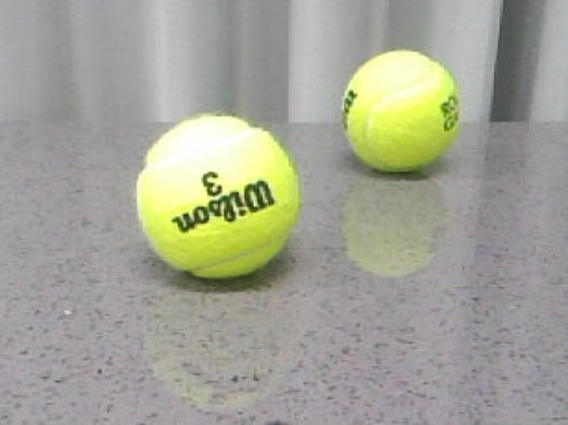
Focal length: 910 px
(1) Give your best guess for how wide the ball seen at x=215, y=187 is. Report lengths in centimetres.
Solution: 6.4 cm
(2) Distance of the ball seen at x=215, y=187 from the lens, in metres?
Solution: 0.349 m
